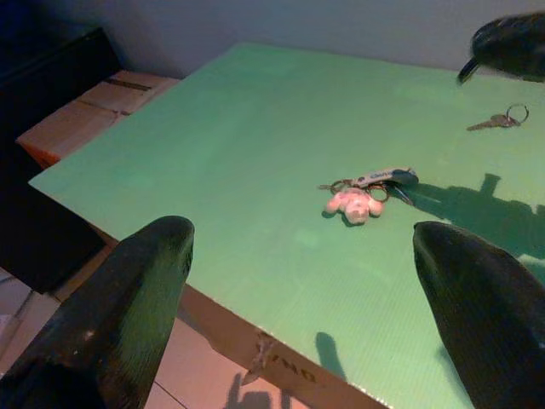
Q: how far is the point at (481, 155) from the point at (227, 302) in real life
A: The actual distance between the point at (227, 302) and the point at (481, 155) is close to 30.4 cm.
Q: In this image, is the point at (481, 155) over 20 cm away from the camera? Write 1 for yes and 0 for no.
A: 1
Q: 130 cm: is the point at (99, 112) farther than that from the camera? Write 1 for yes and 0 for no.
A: 0
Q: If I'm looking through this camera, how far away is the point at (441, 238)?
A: The point at (441, 238) has a depth from the camera of 8.7 cm.
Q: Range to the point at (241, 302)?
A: The point at (241, 302) sits 28.8 cm from the camera.
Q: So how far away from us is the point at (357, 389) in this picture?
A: The z-distance from the camera to the point at (357, 389) is 23.9 cm.
